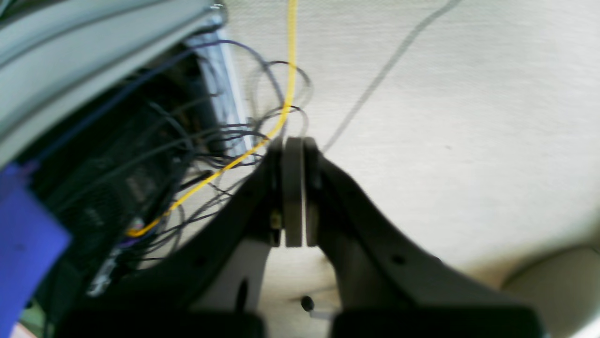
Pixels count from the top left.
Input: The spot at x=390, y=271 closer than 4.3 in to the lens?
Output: Yes.
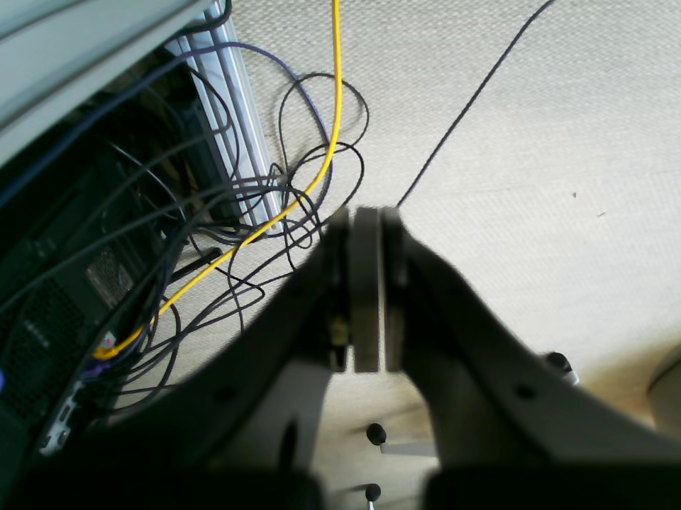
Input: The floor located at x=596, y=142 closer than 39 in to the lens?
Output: Yes.
